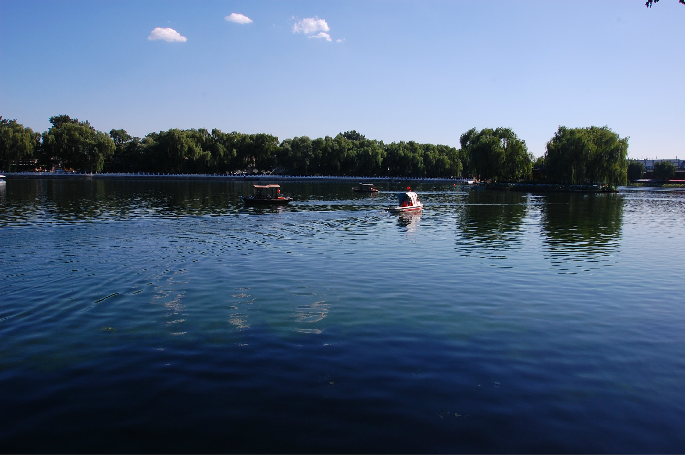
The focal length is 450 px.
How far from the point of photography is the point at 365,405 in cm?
668

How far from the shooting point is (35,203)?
4066 cm

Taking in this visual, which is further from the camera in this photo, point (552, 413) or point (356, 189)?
point (356, 189)

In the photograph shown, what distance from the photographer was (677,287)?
14250 millimetres

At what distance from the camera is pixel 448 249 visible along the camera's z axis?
20.8 meters

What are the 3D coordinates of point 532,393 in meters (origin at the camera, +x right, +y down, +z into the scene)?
(3.04, 2.65, 7.15)

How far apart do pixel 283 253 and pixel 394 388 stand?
1235 centimetres

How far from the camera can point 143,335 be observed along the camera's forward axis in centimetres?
941

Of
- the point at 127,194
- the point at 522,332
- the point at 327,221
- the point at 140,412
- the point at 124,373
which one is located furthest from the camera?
the point at 127,194

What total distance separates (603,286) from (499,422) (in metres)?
9.89

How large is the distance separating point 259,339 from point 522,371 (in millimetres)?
5042

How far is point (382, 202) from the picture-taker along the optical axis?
2103 inches

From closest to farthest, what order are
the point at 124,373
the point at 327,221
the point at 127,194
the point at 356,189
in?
the point at 124,373, the point at 327,221, the point at 127,194, the point at 356,189

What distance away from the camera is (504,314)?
11094 mm

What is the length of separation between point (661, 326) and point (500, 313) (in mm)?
3631

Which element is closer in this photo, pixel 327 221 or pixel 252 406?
pixel 252 406

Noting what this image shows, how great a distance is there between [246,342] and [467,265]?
34.4 feet

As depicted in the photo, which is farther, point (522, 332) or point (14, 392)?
point (522, 332)

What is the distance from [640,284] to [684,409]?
9108 mm

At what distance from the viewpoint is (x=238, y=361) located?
8109 millimetres

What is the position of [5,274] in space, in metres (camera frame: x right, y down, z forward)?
(-10.90, 1.52, 14.47)

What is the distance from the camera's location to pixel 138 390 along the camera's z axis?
23.2 ft

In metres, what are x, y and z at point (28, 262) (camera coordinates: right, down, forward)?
(-11.51, 1.28, 16.38)
